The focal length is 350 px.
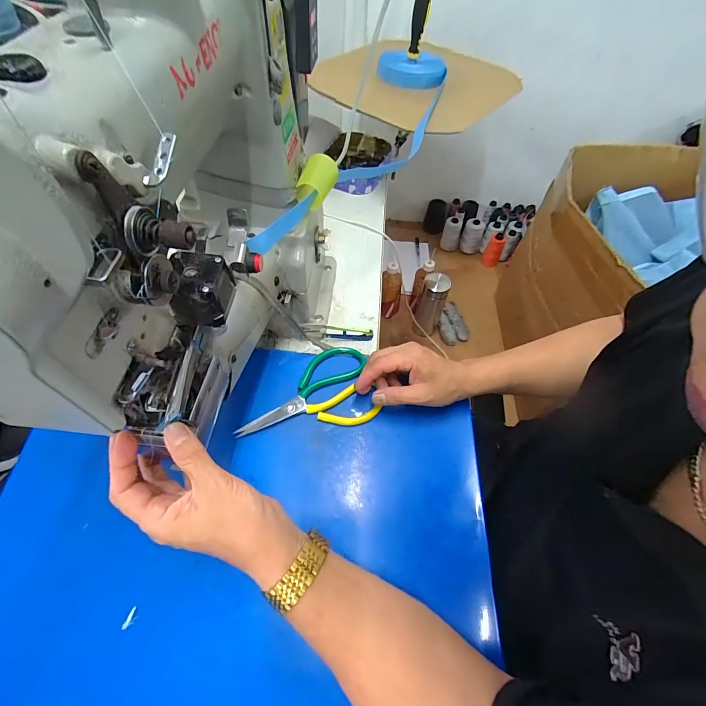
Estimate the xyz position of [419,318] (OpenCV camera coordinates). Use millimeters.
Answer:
(191, -99, 1002)

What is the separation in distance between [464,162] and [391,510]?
1107mm

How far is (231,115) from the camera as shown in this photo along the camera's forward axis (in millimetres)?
317

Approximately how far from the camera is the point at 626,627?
20.7 cm

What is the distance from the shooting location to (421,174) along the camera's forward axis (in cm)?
114.7

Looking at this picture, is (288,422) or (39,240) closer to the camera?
(39,240)

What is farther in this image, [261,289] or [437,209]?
[437,209]

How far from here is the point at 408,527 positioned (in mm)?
406

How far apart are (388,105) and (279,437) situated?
70.1 centimetres

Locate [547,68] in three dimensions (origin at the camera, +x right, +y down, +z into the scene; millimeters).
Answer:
(482, -704, 867)

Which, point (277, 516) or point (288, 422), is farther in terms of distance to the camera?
point (288, 422)

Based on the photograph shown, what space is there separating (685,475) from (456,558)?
0.849 ft

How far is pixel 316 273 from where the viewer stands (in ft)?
2.014

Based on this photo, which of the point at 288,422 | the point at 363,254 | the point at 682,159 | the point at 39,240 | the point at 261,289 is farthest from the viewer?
the point at 682,159

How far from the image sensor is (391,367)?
42.5 centimetres

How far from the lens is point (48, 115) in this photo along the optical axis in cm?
13.8

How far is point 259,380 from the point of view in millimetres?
481

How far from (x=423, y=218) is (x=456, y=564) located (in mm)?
1270

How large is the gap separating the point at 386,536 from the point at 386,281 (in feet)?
2.411

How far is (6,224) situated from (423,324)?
37.78 inches

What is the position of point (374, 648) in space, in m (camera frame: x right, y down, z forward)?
(0.015, 0.212, 0.251)

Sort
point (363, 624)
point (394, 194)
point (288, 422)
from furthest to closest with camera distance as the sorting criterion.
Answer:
point (394, 194) → point (288, 422) → point (363, 624)

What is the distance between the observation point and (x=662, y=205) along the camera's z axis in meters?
0.776
